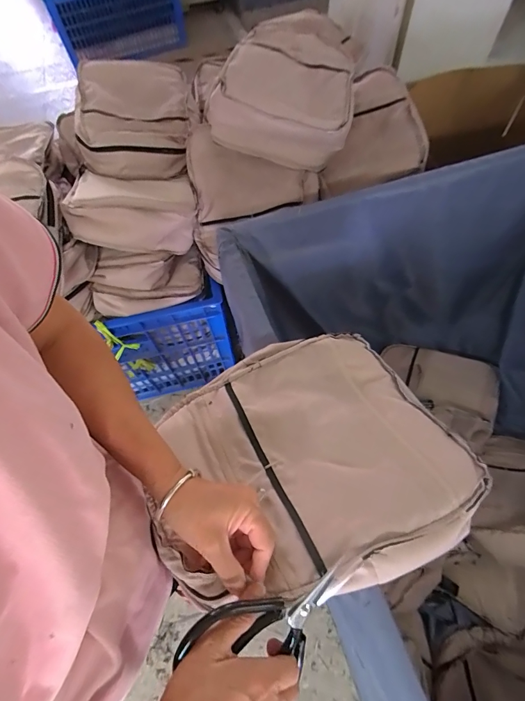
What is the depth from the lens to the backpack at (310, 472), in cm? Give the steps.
Edges: (152, 526), (469, 526)
Actual span parallel to the image plane ≈ 37.8 cm
Span in pixels = 469 - 152 = 317 px
Focal length ≈ 370 px
Depth = focal length × actual span / span in pixels = 370 × 37.8 / 317 = 44.1 cm
